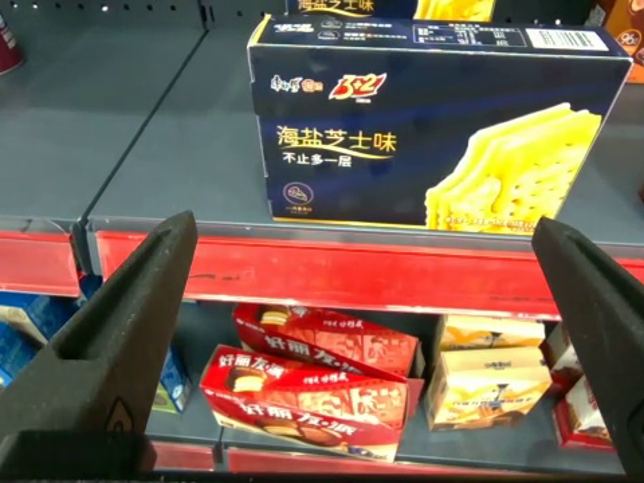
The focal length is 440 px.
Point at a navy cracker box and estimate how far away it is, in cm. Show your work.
Location: (434, 118)
Endpoints: (259, 118), (597, 132)
Apparent size = sqrt((597 - 259)**2 + (132 - 118)**2) = 338 px
Physical size ~ 15.1 cm
Depth = focal length * physical size / apparent size = 440 * 15.1 / 338 = 19.7 cm
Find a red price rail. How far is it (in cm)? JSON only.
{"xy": [332, 266], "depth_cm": 24.6}
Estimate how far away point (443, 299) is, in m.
0.252
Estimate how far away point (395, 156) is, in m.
0.210
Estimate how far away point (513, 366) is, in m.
0.475
